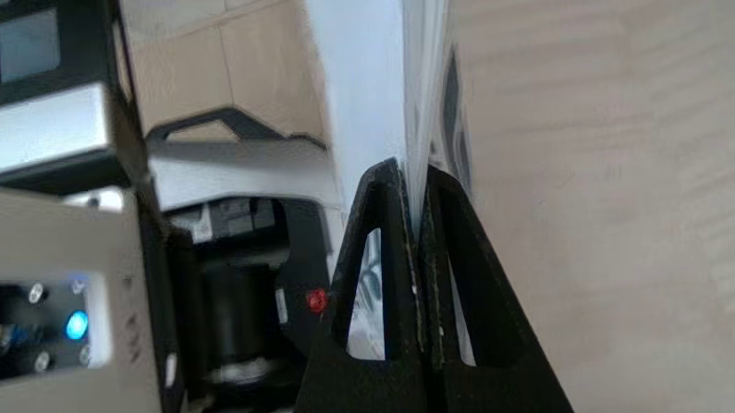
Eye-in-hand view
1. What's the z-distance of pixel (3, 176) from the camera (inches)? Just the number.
18.8
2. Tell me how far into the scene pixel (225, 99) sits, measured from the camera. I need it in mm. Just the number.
1192
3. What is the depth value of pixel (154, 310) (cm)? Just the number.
46.9
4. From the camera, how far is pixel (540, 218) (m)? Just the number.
0.231
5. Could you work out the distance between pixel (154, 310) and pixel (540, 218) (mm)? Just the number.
344
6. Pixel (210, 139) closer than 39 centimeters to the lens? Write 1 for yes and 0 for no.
0
